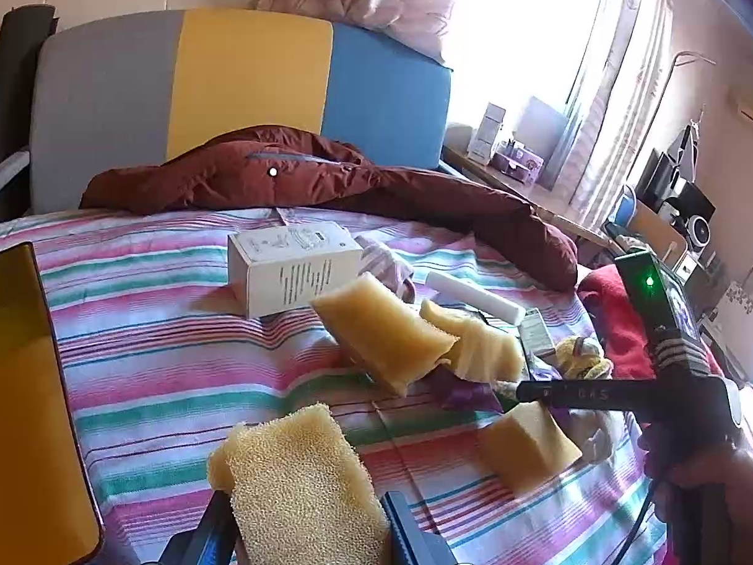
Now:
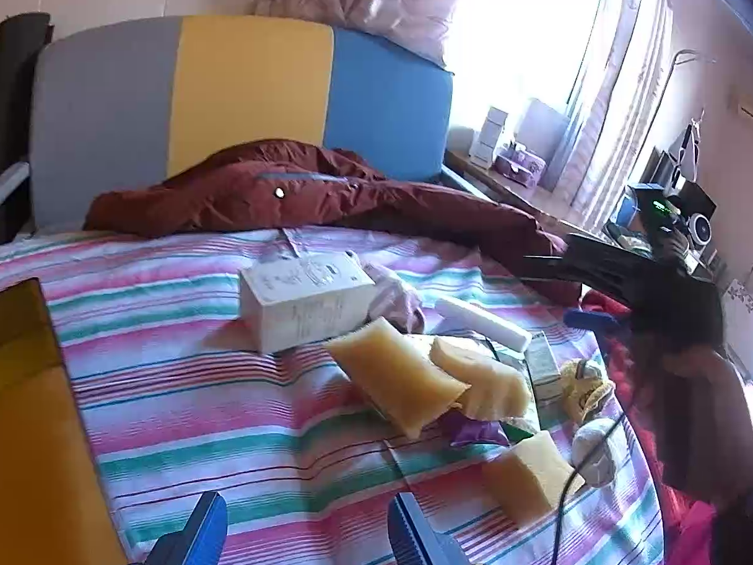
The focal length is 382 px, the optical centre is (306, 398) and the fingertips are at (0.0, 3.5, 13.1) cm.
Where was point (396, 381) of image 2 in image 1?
[380, 332]
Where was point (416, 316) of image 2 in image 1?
[406, 286]
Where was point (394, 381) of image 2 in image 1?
[378, 331]
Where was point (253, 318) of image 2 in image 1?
[241, 282]
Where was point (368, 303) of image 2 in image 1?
[357, 271]
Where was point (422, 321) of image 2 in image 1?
[412, 291]
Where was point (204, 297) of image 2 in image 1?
[193, 266]
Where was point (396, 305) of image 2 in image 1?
[385, 273]
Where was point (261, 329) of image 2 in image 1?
[248, 291]
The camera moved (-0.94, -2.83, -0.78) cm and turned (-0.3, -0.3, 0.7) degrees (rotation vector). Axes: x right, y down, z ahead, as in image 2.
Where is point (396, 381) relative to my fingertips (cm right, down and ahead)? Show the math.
Match in image 1: (380, 332)
Lens distortion: small
Corrected for the turn = (380, 332) rotated by (0.3, 0.3, -0.7) degrees = (381, 329)
Shift in y = 329 - 381 = -52 px
Pixels from centre = 329 - 398 = -69 px
Depth = (focal length × move down - pixels from centre × move ahead) / shift = (382 × (-2.83) - (-69) × (-0.78)) / (-52) = (-1081.06 - 53.82) / (-52) = -1134.88 / (-52) = 21.8 cm
Right of the camera = (x - centre x) × depth / focal length = (396 - 306) × 21.8 / 382 = 5.1 cm
Down from the camera = (y - centre y) × depth / focal length = (381 - 398) × 21.8 / 382 = -1.0 cm
Offset = (right, down, depth) - fingertips = (5.1, -1.0, 21.8) - (0.0, 3.5, 13.1) = (5.1, -4.5, 8.7) cm
Would closing now pinch that exact spot? no
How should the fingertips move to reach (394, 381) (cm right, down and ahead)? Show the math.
Match in image 1: (378, 331)
Lens distortion: small
Corrected for the turn = (378, 331) rotated by (0.3, 0.3, -0.7) degrees = (379, 328)
Shift in y = 328 - 381 = -53 px
Pixels from centre = 328 - 398 = -70 px
Depth = (focal length × move down - pixels from centre × move ahead) / shift = (382 × (-2.83) - (-70) × (-0.78)) / (-53) = (-1081.06 - 54.6) / (-53) = -1135.66 / (-53) = 21.4 cm
Right of the camera = (x - centre x) × depth / focal length = (394 - 306) × 21.4 / 382 = 4.9 cm
Down from the camera = (y - centre y) × depth / focal length = (381 - 398) × 21.4 / 382 = -1.0 cm
Offset = (right, down, depth) - fingertips = (4.9, -1.0, 21.4) - (0.0, 3.5, 13.1) = (4.9, -4.5, 8.3) cm
Would closing now pinch that exact spot? no
